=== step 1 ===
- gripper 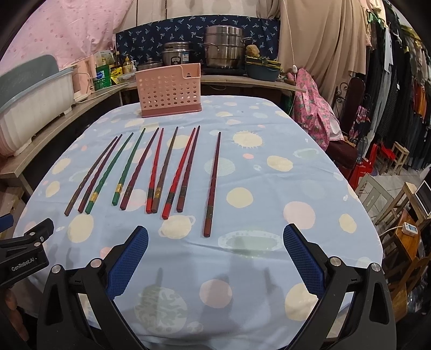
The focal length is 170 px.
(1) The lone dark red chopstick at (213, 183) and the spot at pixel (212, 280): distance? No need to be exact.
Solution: 133 millimeters
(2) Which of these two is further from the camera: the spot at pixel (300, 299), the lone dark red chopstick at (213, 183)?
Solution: The lone dark red chopstick at (213, 183)
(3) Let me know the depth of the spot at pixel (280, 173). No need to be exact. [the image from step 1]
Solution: 254 millimeters
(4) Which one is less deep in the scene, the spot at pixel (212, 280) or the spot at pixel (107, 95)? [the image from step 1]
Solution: The spot at pixel (212, 280)
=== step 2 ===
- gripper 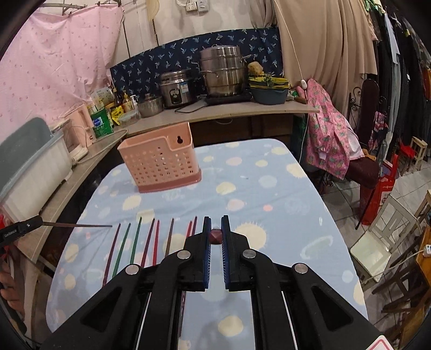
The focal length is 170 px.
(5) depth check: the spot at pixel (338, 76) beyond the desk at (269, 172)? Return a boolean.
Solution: True
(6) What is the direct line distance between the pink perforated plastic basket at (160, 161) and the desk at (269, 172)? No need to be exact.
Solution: 274 millimeters
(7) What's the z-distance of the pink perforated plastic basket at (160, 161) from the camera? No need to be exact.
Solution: 384 millimeters
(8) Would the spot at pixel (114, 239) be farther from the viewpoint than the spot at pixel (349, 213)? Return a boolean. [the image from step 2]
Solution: False
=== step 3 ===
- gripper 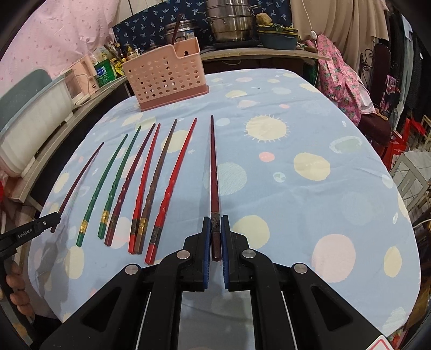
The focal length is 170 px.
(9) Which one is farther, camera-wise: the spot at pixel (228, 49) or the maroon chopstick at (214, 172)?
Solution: The spot at pixel (228, 49)
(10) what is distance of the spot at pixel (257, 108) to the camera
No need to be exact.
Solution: 271 millimeters
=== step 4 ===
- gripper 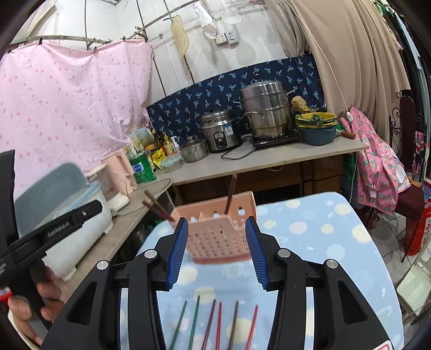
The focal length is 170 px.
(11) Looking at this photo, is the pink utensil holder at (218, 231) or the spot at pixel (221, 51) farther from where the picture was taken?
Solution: The spot at pixel (221, 51)
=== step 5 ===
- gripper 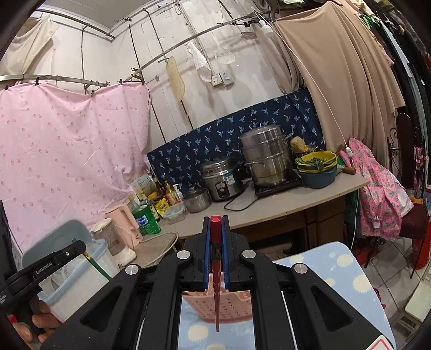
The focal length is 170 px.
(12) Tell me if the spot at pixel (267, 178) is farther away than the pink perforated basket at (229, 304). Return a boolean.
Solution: True
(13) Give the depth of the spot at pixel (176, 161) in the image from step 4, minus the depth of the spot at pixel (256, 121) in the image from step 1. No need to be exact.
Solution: 609 millimeters
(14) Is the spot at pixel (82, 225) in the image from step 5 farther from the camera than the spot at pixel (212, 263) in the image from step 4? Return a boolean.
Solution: True
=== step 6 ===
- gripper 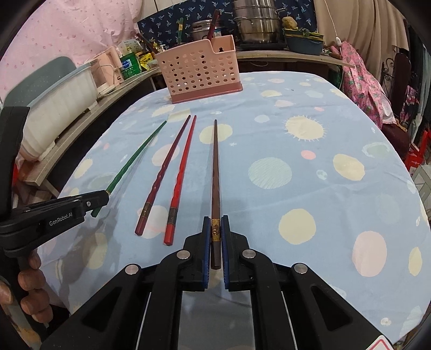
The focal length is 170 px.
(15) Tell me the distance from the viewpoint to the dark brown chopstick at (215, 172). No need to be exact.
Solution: 186 millimeters
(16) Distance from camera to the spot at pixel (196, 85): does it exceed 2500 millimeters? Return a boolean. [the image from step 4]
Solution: False
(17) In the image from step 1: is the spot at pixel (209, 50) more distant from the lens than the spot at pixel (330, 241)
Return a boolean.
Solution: True
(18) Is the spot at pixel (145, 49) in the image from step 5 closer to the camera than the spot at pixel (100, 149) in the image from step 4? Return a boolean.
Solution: False
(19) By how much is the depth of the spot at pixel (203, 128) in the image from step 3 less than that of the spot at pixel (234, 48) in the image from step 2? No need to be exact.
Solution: 473 millimeters
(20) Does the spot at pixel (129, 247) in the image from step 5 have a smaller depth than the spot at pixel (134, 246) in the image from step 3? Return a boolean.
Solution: False
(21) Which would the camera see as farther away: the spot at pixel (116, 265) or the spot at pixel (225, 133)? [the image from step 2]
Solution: The spot at pixel (225, 133)
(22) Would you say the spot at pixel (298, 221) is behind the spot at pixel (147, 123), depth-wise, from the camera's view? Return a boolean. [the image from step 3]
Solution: False
